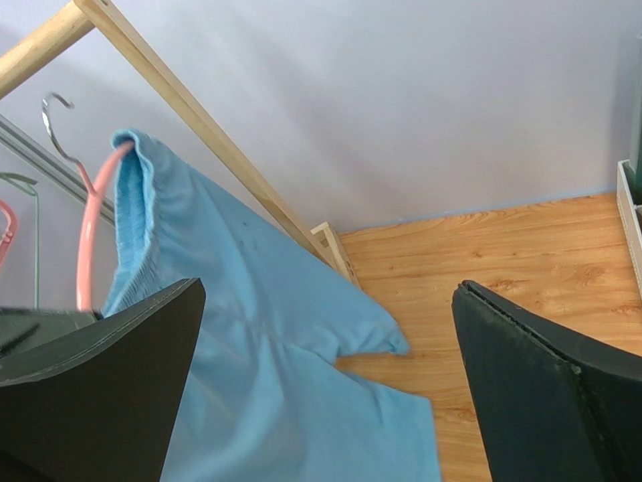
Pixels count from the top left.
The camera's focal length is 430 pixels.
In this image, is the surface at (65,132) over 200 cm away from the camera? True or false? False
What's nearer the camera in this picture, the surface at (248,63) or the surface at (32,39)? Use a full sentence. Checking the surface at (248,63) against the surface at (32,39), the one with less depth is the surface at (32,39).
Does the surface at (360,61) fall at a range of less than 130 cm from the camera? True or false? True
Work out how far the surface at (610,19) is from the camera's viewpoint. [centimetres] Round it. Use a full sentence. From the lens, the surface at (610,19) is about 47 cm away.
distance from camera to the surface at (600,405) in centimetres? Round it. Use a full sentence. Looking through the camera, the surface at (600,405) is about 7 cm away.
distance camera the surface at (100,120)
[centimetres] Round it. Use a full sentence. Measured from the camera, the surface at (100,120) is 77 cm away.
